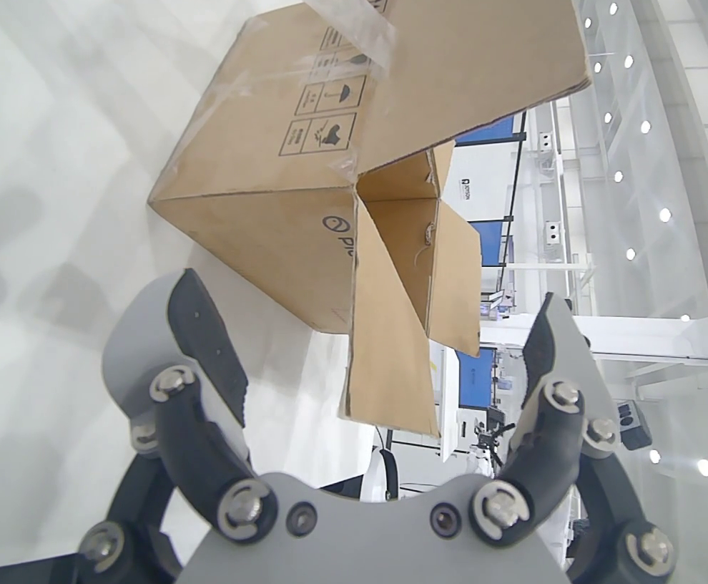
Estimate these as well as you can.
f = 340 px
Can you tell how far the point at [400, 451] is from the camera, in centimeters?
302.6 cm
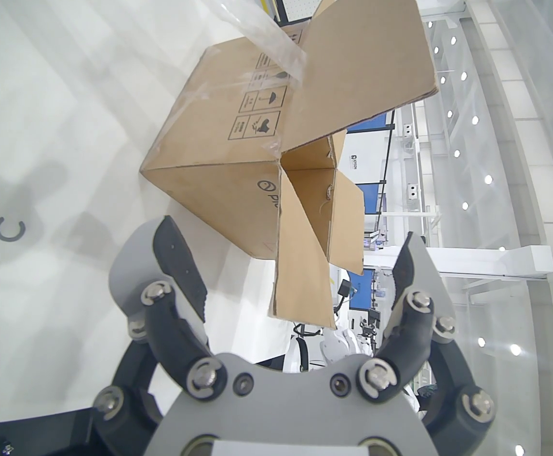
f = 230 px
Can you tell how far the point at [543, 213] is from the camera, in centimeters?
408.8 cm
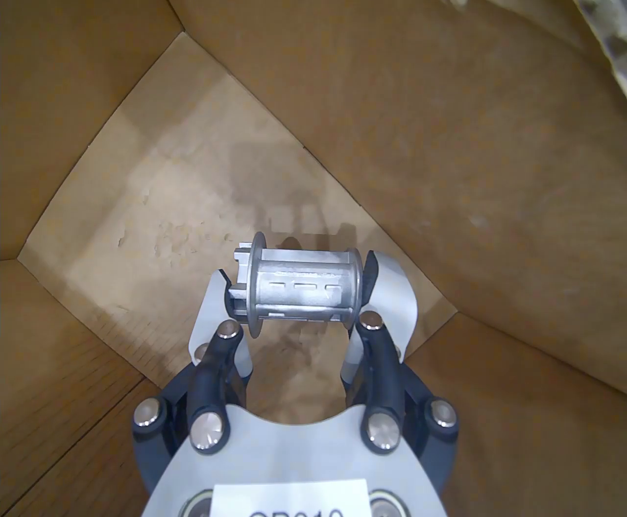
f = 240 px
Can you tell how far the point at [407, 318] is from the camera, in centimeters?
8.7 cm
